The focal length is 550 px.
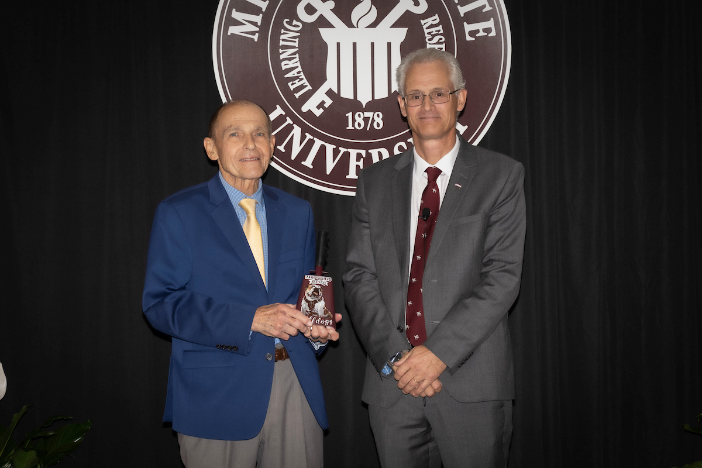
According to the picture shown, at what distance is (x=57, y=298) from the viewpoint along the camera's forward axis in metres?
2.88

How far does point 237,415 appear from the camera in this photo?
1775mm

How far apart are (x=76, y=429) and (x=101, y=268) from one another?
80 cm

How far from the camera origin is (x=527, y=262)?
9.45 feet

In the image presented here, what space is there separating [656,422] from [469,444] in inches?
66.4

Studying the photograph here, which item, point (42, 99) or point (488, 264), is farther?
point (42, 99)

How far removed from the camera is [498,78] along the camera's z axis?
9.30ft

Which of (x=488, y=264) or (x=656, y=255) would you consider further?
(x=656, y=255)

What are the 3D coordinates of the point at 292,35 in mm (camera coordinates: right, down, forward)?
(-302, -1030, 2855)

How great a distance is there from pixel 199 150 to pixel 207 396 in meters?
1.49

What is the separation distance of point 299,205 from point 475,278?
2.29 feet

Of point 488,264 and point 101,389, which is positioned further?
point 101,389

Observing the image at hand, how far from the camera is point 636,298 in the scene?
2904 mm

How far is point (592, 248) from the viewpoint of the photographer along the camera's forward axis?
2.88 metres

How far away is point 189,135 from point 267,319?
150cm

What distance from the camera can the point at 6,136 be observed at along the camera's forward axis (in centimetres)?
287

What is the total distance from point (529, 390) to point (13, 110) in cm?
307

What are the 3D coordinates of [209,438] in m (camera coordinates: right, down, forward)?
(-0.46, 0.66, 1.79)

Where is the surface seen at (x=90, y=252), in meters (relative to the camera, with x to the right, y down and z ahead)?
(-1.36, 0.10, 2.88)

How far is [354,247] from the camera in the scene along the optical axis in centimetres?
204

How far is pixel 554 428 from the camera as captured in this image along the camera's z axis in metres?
2.88
